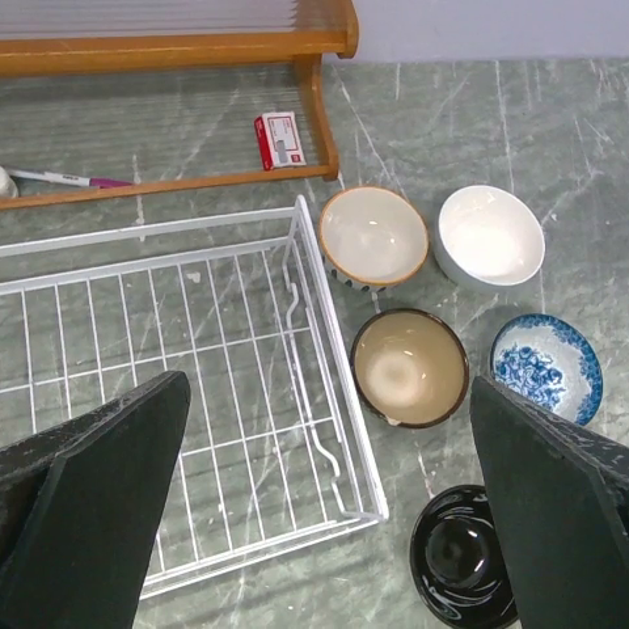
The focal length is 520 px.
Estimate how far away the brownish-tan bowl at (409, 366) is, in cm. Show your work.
Physical size ≈ 10.9 cm
Edges: (396, 310), (424, 426)
Apparent size = √((424 - 396)² + (426 - 310)²) = 119 px
Depth = focal length × physical size / apparent size = 520 × 10.9 / 119 = 47.6 cm
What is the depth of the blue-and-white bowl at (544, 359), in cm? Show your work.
Physical size ≈ 11.5 cm
Edges: (497, 334), (601, 389)
Apparent size = √((601 - 497)² + (389 - 334)²) = 118 px
Depth = focal length × physical size / apparent size = 520 × 11.5 / 118 = 50.7 cm
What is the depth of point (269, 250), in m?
0.54
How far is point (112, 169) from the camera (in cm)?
54.1
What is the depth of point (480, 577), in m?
0.45
